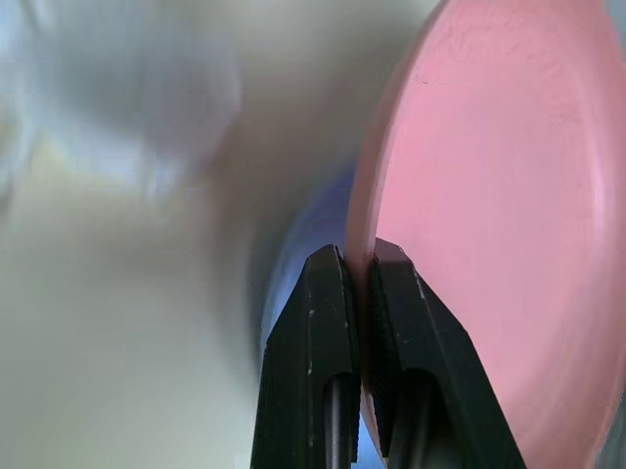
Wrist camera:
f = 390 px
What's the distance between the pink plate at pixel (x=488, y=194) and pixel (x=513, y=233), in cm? 2.4 cm
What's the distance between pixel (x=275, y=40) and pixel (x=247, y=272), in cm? 11.8 cm
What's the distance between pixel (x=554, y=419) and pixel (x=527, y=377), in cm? 2.1 cm
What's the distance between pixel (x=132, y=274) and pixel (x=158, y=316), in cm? 2.0 cm
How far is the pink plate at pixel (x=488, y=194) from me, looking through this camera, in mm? 152 mm
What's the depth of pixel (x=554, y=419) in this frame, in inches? 6.8 in
